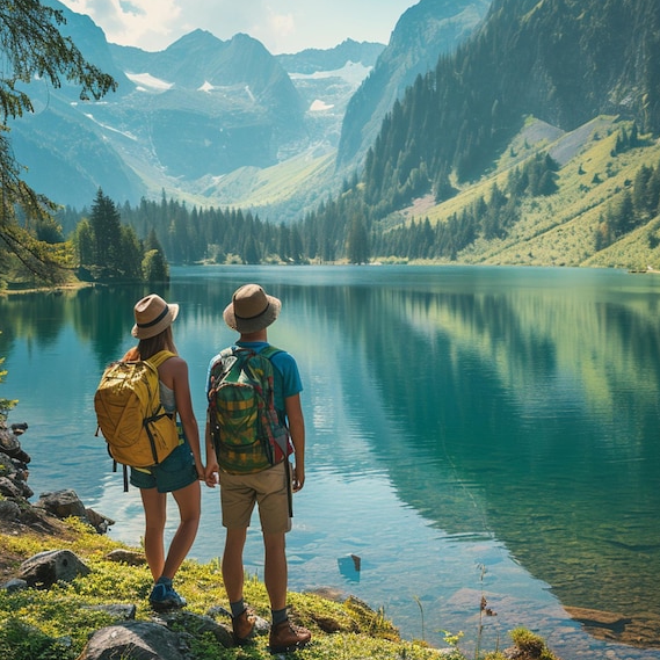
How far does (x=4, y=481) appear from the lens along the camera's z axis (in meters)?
16.7

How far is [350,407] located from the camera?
3519 centimetres

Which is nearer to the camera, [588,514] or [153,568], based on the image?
[153,568]

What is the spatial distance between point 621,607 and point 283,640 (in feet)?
28.3

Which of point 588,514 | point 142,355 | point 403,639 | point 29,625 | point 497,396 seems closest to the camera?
point 29,625

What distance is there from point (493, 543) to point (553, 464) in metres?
8.29

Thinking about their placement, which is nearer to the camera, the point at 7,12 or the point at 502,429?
the point at 7,12

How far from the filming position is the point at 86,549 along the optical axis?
42.3 feet

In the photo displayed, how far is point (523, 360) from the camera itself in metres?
48.7

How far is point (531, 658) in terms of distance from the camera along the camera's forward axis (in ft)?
36.5

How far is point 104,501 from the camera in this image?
20281 millimetres

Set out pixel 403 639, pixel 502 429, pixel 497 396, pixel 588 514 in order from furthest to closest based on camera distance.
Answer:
1. pixel 497 396
2. pixel 502 429
3. pixel 588 514
4. pixel 403 639

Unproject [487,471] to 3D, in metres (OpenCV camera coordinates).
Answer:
(5.22, 4.68, 24.38)

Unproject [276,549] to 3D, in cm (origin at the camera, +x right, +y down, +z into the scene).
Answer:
(-57, 236, 792)

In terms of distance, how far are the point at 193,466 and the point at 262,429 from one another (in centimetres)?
145

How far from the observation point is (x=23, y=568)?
29.9 feet

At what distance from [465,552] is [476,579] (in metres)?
1.53

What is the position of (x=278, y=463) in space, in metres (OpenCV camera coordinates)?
(-0.54, 1.42, 7.82)

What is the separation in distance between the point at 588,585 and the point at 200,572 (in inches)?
321

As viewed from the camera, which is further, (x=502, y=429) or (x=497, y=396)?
(x=497, y=396)

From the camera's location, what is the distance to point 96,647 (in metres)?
6.61

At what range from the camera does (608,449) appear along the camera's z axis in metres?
26.8

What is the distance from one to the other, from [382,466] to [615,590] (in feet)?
36.6
